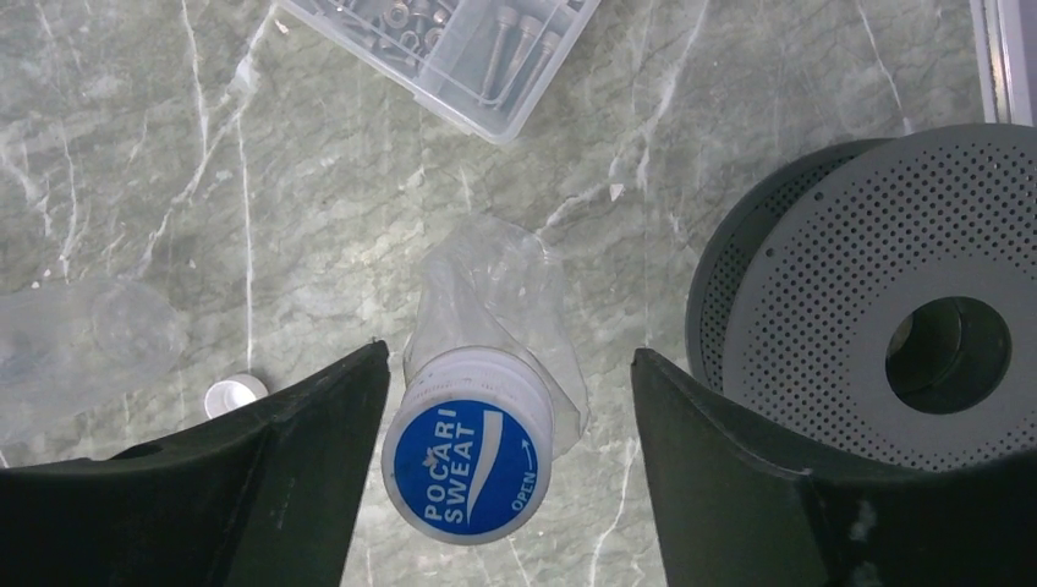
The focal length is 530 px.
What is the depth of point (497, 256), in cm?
29.4
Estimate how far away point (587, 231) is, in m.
0.29
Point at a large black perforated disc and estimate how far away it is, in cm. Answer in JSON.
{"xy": [905, 237], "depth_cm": 22.2}
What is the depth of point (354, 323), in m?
0.30
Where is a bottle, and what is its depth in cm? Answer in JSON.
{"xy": [92, 333], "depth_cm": 30.8}
